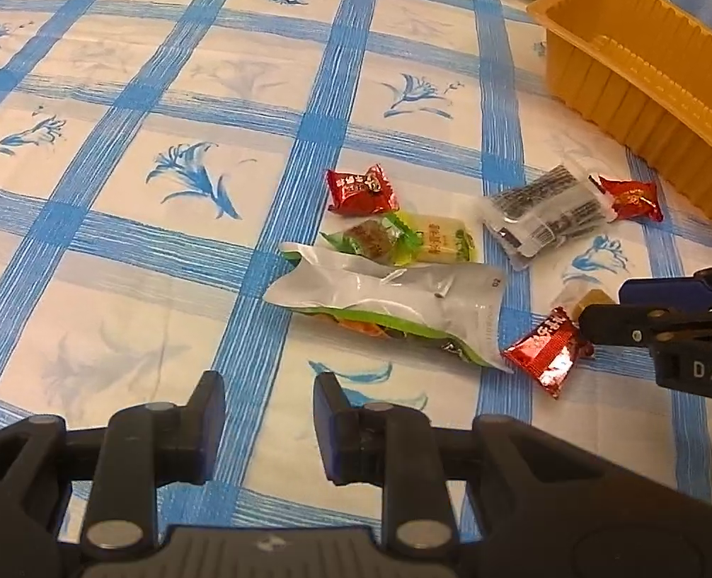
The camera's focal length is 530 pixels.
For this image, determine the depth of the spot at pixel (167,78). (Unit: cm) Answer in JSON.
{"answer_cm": 32.0}
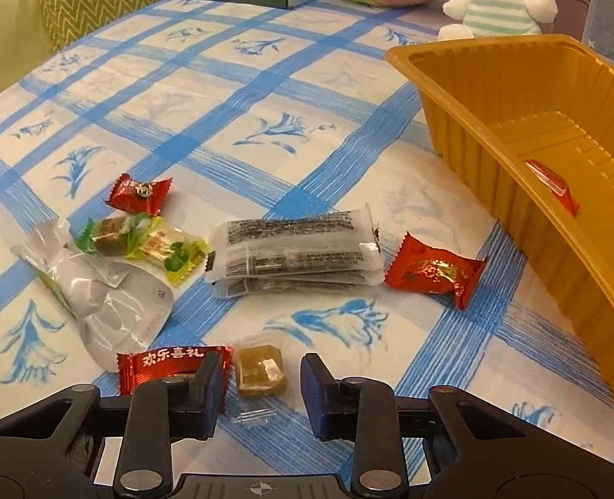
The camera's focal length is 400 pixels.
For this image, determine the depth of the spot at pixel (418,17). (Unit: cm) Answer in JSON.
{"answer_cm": 45.8}
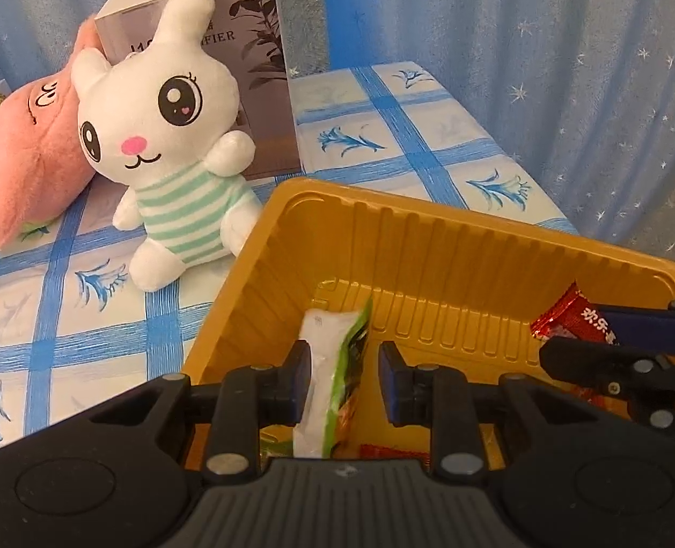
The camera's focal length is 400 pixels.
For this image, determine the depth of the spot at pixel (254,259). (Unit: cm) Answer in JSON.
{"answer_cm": 21.2}
